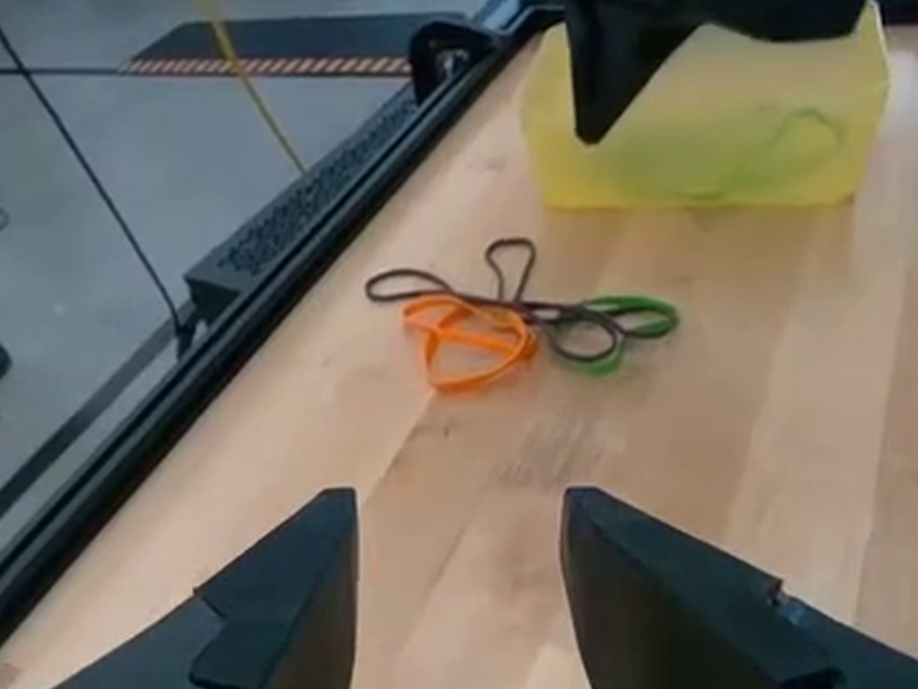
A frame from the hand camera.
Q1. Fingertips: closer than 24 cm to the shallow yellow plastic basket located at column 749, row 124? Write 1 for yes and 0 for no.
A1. 0

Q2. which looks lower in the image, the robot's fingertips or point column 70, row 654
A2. point column 70, row 654

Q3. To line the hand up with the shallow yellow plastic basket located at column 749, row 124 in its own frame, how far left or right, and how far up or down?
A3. 17.4 cm right, 4.0 cm up

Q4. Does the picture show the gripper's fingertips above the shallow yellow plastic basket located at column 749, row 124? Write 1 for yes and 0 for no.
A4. 0

